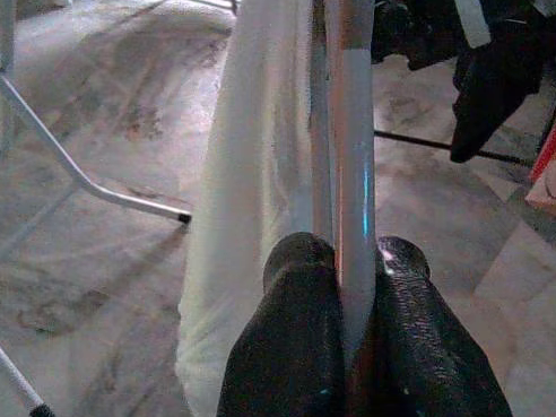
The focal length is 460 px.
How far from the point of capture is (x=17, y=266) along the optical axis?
97.5 centimetres

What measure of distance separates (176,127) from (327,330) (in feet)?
4.453

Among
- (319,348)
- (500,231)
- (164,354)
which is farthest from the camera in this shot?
(500,231)

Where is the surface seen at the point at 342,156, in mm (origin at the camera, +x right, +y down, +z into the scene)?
(11, -9, 77)

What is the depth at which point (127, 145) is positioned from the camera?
128.9 centimetres

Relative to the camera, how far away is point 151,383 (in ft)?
2.622

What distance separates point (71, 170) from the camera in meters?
0.949

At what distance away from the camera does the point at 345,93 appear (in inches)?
3.05

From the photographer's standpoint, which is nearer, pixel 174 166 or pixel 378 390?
pixel 378 390

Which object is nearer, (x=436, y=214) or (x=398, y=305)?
(x=398, y=305)

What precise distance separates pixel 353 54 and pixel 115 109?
1455mm

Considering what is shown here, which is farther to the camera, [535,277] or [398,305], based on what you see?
[535,277]

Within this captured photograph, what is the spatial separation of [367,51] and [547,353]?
0.976m

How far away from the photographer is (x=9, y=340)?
85.5 cm

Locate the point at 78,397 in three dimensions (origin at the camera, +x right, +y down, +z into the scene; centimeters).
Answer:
(-33.5, 31.9, 78.0)

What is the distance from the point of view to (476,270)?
1005 millimetres

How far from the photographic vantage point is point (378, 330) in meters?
0.067

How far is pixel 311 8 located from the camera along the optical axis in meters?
0.119

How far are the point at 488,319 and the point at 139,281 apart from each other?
722 millimetres

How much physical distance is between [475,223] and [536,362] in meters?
0.387

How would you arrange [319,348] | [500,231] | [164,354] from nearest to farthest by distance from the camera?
1. [319,348]
2. [164,354]
3. [500,231]

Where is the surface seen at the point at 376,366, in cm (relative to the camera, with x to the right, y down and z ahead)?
(1.4, 2.3, 6.4)

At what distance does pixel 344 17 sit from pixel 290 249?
0.133 ft
